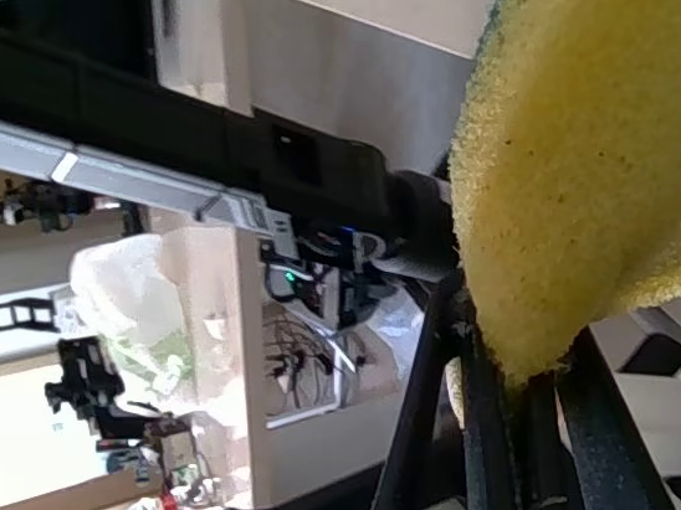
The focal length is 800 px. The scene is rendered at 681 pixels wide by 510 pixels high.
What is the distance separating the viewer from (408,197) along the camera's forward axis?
0.627m

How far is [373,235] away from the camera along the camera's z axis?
0.589 meters

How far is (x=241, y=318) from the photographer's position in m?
1.422

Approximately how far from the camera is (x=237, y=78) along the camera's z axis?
50.19 inches

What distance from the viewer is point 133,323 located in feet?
5.768

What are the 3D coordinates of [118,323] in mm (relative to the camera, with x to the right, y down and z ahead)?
(-470, 150, 1760)

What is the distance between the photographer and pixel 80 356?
8.672 feet

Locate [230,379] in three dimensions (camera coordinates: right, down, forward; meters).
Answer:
(-0.208, 0.240, 1.547)

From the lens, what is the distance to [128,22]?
1406 millimetres

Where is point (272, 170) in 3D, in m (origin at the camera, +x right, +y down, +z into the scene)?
(-0.043, -0.054, 0.533)

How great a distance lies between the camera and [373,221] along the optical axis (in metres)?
0.585

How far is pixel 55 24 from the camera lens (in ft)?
4.461
